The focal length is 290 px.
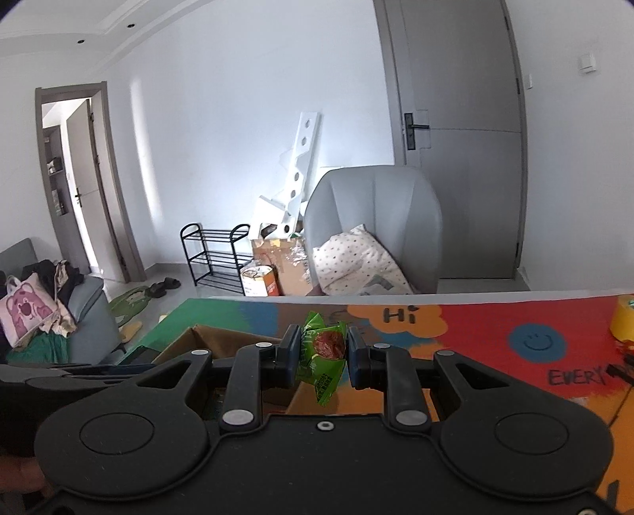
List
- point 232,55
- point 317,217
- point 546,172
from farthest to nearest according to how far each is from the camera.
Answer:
point 232,55
point 546,172
point 317,217

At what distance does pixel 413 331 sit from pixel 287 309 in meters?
0.22

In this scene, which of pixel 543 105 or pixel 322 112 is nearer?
pixel 543 105

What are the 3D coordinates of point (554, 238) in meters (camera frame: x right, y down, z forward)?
(1.210, -0.121, 1.216)

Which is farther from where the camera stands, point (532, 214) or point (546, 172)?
point (532, 214)

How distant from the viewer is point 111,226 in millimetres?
2400

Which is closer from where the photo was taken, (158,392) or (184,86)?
(158,392)

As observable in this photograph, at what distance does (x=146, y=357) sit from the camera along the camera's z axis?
15.42 inches

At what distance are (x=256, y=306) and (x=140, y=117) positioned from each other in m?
2.63

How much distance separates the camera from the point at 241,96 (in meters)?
1.83

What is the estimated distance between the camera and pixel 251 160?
6.586 ft

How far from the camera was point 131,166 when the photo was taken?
2.31 metres

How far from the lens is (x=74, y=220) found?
8.631 feet

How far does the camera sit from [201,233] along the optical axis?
236.7 centimetres

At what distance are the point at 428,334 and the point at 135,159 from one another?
2.93 meters

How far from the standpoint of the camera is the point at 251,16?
1550 mm

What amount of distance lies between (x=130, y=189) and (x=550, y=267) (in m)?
3.38

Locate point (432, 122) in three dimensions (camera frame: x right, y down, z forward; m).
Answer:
(0.658, -0.861, 1.601)

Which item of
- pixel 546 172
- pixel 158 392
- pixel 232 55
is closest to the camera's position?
pixel 158 392

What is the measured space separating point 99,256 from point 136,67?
6.773ft

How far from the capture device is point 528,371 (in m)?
0.29

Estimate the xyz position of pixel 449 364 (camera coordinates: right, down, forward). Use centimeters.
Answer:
(3.7, 3.1, 8.0)

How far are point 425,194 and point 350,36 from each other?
4.471ft
